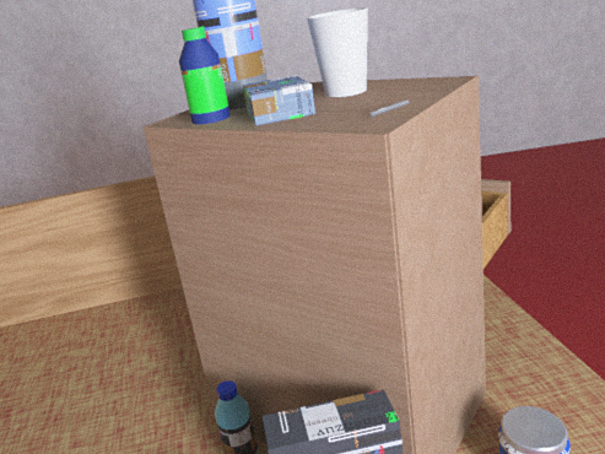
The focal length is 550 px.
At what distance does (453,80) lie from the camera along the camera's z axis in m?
0.739

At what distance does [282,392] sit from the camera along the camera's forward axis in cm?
83.1

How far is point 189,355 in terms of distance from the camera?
3.807ft

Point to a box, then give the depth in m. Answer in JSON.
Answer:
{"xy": [279, 100], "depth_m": 0.662}

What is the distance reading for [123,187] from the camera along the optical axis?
129.7cm

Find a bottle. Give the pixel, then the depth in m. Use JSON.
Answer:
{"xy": [236, 427], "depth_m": 0.839}

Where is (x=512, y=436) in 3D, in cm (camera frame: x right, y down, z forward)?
(27.2, 27.1, 75.4)

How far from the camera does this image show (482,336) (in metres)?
0.908

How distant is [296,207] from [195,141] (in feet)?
0.553

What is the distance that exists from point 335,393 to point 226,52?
0.493m

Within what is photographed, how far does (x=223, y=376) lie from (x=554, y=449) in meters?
0.479

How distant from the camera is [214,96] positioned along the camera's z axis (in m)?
0.710

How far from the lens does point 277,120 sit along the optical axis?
0.671m

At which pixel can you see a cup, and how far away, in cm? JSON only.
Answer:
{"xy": [341, 50], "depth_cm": 71.8}

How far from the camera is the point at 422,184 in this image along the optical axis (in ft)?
2.087

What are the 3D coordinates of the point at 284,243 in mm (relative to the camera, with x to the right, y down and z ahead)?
(-24, 20, 697)
